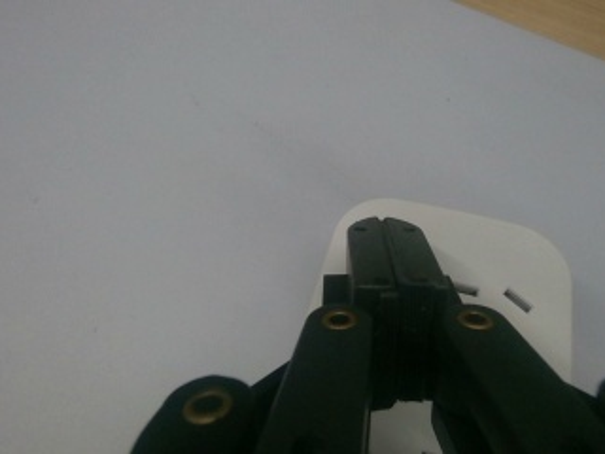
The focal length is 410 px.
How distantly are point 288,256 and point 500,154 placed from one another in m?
0.098

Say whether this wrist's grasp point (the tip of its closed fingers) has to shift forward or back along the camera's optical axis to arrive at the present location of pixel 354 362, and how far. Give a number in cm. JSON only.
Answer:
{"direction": "back", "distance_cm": 5.4}

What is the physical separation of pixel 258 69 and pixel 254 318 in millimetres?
128

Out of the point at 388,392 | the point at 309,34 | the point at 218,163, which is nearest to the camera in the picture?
the point at 388,392

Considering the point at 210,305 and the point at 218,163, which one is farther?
the point at 218,163

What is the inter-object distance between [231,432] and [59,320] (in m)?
0.125

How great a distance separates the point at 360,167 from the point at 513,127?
0.071 m

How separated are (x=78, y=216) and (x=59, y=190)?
18mm

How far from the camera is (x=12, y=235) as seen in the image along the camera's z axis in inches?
6.65

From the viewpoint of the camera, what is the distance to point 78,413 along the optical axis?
0.132 meters

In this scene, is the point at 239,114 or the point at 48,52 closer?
the point at 239,114

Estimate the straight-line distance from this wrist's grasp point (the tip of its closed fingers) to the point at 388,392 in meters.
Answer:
0.045

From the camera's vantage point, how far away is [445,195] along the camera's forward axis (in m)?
0.160

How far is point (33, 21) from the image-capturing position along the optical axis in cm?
24.3

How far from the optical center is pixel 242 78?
0.204 m

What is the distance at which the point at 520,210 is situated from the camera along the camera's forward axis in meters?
0.152

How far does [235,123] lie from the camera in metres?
0.189

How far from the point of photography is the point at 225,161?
7.02 inches

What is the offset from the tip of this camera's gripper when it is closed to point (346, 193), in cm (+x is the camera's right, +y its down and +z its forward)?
(0.0, -2.0, 5.3)

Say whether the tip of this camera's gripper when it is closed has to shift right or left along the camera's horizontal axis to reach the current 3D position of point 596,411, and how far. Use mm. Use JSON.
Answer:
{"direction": "right", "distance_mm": 20}

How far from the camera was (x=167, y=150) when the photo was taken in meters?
0.185

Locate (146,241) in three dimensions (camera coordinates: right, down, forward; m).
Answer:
(-0.059, 0.005, 0.162)

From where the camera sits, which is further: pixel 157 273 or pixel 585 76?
pixel 585 76

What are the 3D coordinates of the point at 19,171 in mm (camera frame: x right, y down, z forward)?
(-121, -24, 186)

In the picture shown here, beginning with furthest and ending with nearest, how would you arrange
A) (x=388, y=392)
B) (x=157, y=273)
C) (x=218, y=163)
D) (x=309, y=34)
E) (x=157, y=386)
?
(x=309, y=34)
(x=218, y=163)
(x=157, y=273)
(x=157, y=386)
(x=388, y=392)

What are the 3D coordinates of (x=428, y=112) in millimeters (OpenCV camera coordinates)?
(57, -52, 182)

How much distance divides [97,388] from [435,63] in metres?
0.196
